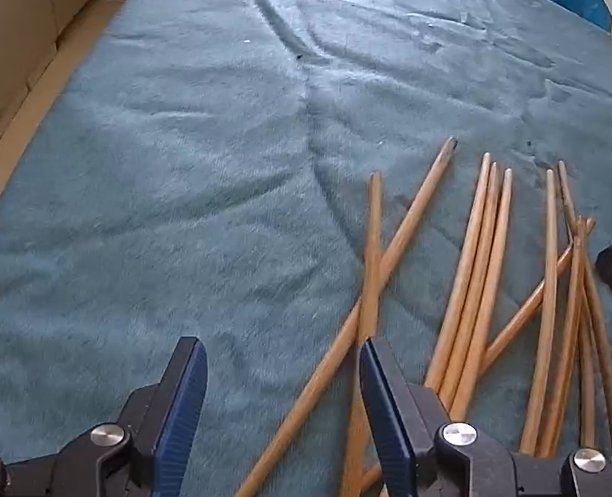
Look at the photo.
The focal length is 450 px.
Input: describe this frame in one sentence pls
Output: A two-fingered gripper is over a wrinkled blue-green cloth with a bunch of thin wooden sticks, some of them crossing, mostly on the right side.
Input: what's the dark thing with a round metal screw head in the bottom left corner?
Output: It's one of the gripper's fingers.
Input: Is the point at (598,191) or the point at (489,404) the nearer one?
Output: point at (489,404)
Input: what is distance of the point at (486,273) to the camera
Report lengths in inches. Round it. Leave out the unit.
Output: 8
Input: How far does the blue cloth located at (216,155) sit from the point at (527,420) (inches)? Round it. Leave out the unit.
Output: 8
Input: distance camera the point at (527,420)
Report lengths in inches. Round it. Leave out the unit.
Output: 7
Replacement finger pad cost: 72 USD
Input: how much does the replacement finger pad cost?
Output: The replacement finger pad costs 72 USD.
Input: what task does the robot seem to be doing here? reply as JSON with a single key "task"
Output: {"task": "picking up or sorting wooden sticks"}
